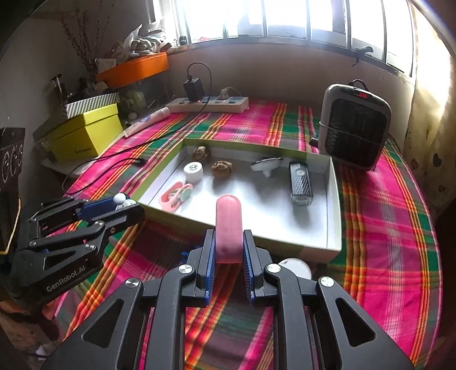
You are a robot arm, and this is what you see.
In a mirrored copy of this image, which would be further right, the black grater-like block at (299, 182) or the pink clip?
Options: the pink clip | the black grater-like block
-> the pink clip
Would rotating the camera to the left push the black grater-like block at (299, 182) further from the centre of view?
Options: yes | no
-> yes
Which side of the pink clip, left or right as the camera sees it, would you poke so that it slides farther from the grey heater?
Options: right | left
-> right
Using pixel coordinates with the origin at the top-left corner, does the white puck have a smaller x value than the grey heater?
Options: yes | no
-> yes
